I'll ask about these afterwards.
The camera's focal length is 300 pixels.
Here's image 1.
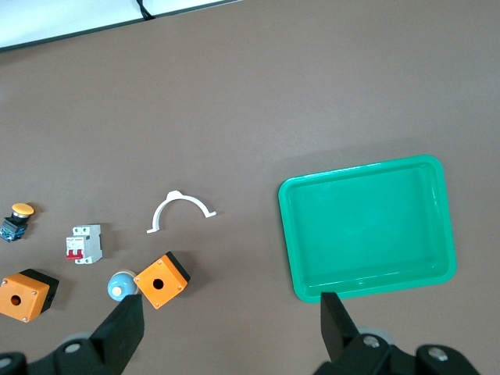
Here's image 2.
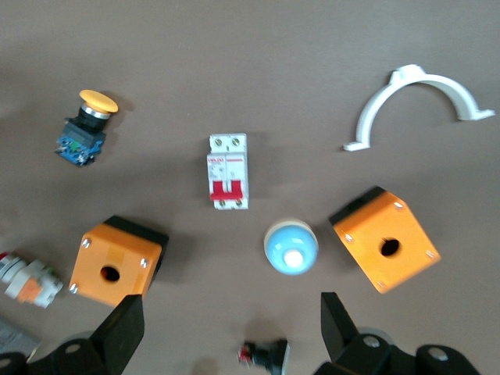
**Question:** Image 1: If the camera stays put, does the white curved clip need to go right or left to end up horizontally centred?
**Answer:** Right.

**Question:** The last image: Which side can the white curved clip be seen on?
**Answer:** Right.

